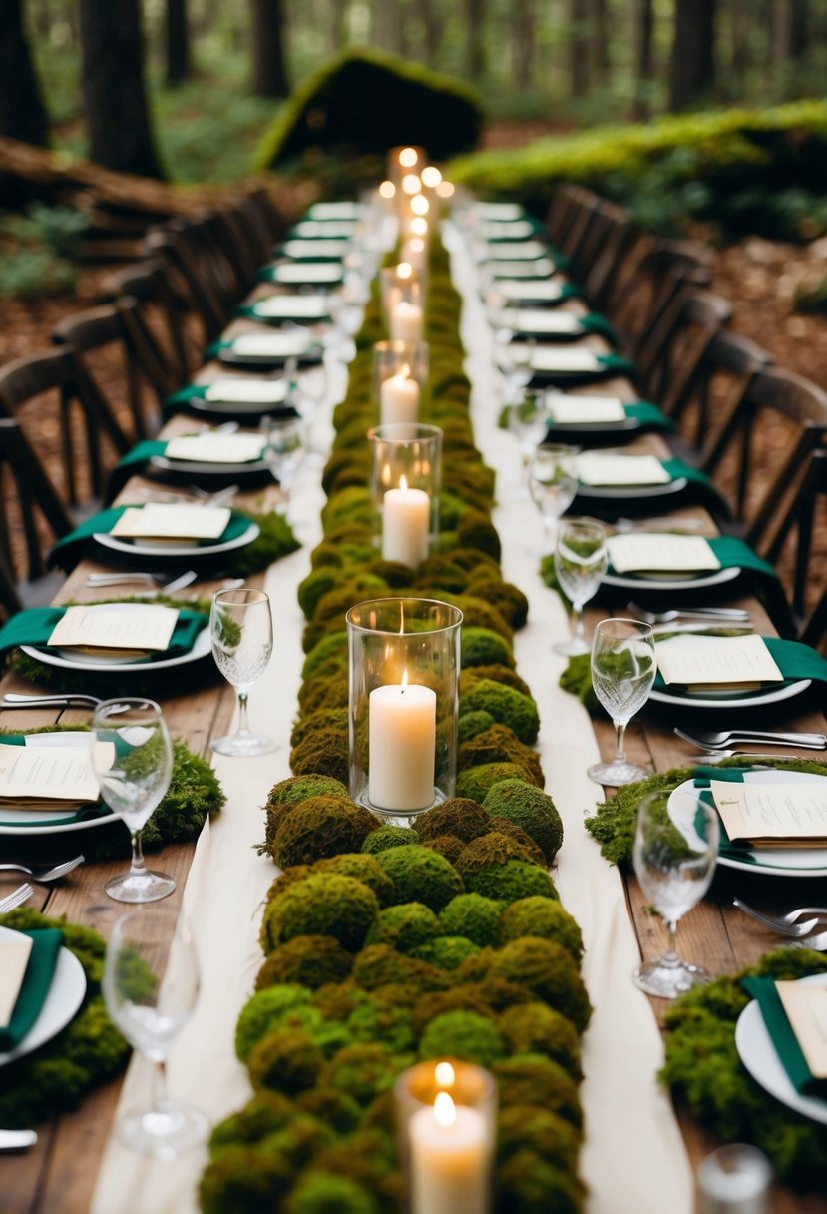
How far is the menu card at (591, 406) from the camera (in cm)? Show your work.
Opposite edges: (547, 407), (626, 413)
Actual size ≈ 20.7 cm
Size in the image = √((626 − 547)² + (413 − 407)²) = 79 px
Focal length ≈ 1430 px
Distance from the camera = focal length × actual size / size in the image = 1430 × 20.7 / 79 = 374.7 cm
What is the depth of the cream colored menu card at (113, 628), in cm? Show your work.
Opposite edges: (56, 624), (174, 628)
Actual size ≈ 19.2 cm
Size in the image = √((174 − 56)² + (628 − 624)²) = 118 px
Distance from the camera = focal length × actual size / size in the image = 1430 × 19.2 / 118 = 232.7 cm
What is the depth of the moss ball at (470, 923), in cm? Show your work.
Opposite edges: (438, 919), (500, 919)
Actual size ≈ 6.3 cm
Size in the image = 500 − 438 = 62 px
Distance from the camera = focal length × actual size / size in the image = 1430 × 6.3 / 62 = 145.3 cm
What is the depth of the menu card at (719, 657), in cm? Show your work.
Opposite edges: (657, 661), (775, 660)
Actual size ≈ 18.2 cm
Size in the image = √((775 − 657)² + (661 − 660)²) = 118 px
Distance from the camera = focal length × actual size / size in the image = 1430 × 18.2 / 118 = 220.6 cm
